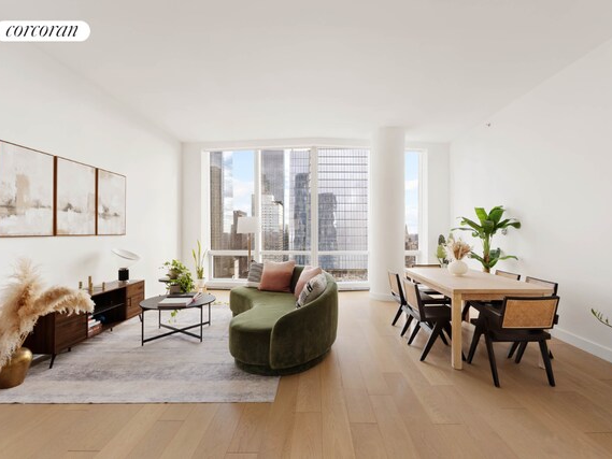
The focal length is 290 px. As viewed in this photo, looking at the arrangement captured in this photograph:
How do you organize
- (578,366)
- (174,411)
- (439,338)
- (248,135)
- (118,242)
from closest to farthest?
(174,411), (578,366), (439,338), (118,242), (248,135)

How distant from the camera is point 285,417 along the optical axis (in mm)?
2064

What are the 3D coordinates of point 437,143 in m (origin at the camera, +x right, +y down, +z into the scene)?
(2.93, -1.91, 6.29)

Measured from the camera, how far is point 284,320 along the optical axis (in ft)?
8.55

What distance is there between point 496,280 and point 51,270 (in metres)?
4.98

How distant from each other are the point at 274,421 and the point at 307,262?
4417mm

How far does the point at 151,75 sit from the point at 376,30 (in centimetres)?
274

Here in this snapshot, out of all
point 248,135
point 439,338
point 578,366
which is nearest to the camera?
point 578,366

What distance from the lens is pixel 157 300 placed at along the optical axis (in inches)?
142

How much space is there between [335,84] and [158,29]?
202 centimetres

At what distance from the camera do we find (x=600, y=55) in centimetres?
292

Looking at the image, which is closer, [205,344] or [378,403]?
[378,403]

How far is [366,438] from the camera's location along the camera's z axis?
6.06ft

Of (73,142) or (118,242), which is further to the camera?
(118,242)

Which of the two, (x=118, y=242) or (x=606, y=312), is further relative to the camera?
(x=118, y=242)

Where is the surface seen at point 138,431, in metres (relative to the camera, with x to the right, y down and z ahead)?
(-1.11, 1.35, 1.97)

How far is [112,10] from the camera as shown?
8.45ft

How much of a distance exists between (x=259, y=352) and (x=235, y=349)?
11.3 inches

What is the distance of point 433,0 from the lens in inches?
93.1

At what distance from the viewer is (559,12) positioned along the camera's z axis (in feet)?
8.06

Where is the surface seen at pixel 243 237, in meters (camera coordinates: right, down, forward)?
(-1.39, 0.17, 6.58)

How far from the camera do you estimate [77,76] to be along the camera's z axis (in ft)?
12.0

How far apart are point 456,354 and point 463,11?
314cm
